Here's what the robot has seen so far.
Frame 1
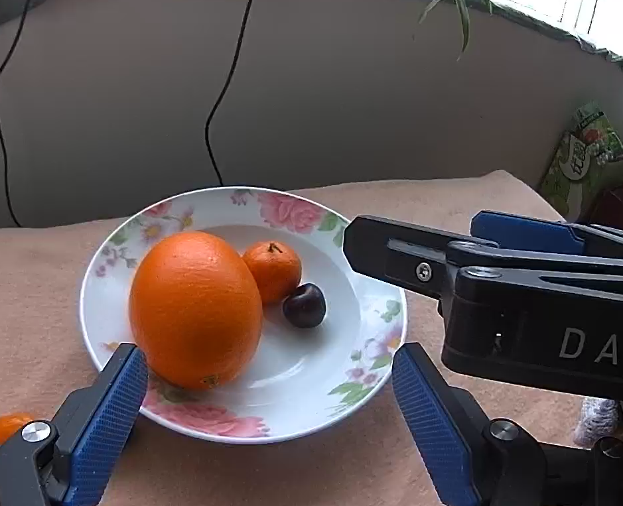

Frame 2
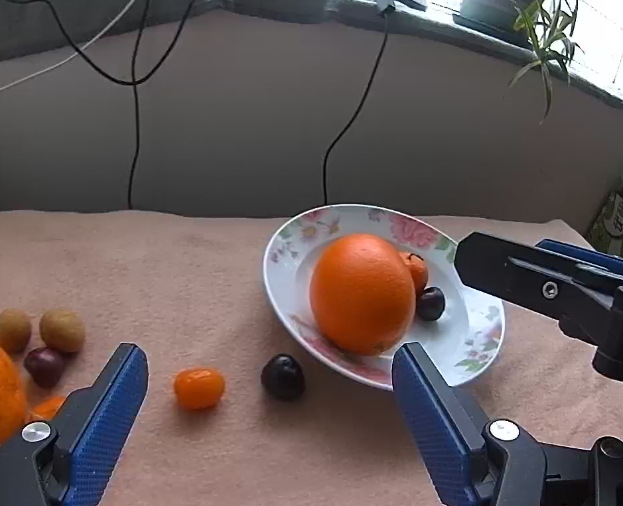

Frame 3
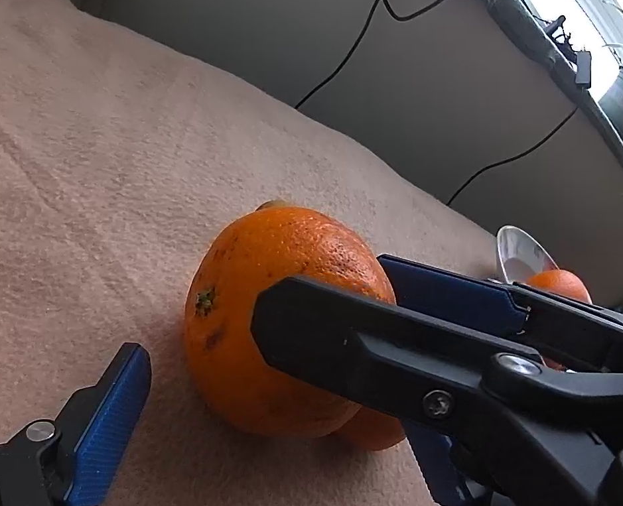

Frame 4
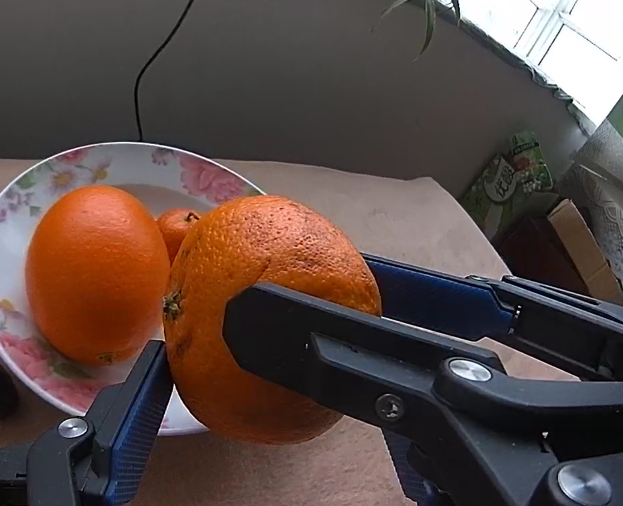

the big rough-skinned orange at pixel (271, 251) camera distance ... 92 millimetres
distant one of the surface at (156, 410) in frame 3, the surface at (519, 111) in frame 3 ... the surface at (519, 111) in frame 3
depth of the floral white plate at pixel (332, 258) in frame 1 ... 259 millimetres
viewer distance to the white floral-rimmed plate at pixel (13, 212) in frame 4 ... 164 millimetres
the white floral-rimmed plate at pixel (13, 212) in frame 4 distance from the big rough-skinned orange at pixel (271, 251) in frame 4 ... 157 millimetres
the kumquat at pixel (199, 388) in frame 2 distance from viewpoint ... 201 millimetres
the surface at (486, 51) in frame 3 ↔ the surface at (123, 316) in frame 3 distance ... 432 millimetres
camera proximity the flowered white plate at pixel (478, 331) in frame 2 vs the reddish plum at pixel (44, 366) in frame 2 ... the reddish plum
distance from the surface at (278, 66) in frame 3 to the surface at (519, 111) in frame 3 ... 293 millimetres
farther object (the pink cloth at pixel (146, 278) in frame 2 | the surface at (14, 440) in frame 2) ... the pink cloth at pixel (146, 278) in frame 2
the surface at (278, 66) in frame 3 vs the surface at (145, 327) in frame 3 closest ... the surface at (145, 327) in frame 3
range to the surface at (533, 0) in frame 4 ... 1438 millimetres
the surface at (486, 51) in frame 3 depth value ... 376 millimetres
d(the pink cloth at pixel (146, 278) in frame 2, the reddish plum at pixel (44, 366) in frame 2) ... 101 millimetres
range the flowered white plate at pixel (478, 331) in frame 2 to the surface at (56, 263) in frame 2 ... 308 millimetres
